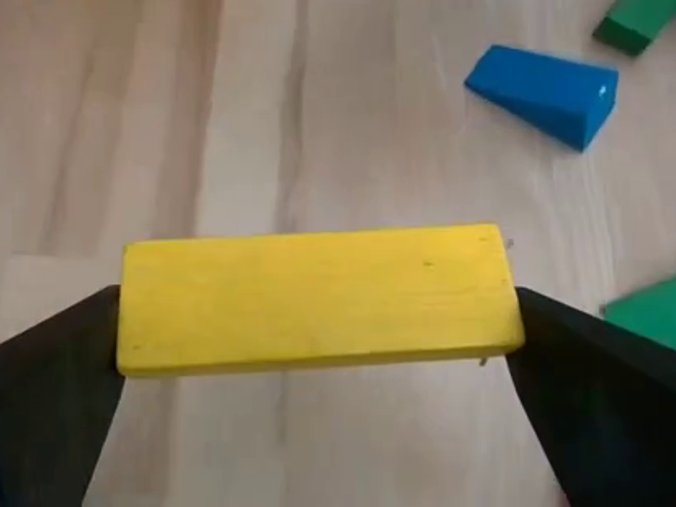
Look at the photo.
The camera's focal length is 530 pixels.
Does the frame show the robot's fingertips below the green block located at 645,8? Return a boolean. true
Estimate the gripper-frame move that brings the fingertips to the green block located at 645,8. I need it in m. right by 0.171m, up by 0.060m and forward by 0.175m
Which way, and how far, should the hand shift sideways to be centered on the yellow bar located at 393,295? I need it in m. right by 0.013m
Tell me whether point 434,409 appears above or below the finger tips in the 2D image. below
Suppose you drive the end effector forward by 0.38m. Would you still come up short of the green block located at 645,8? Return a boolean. false
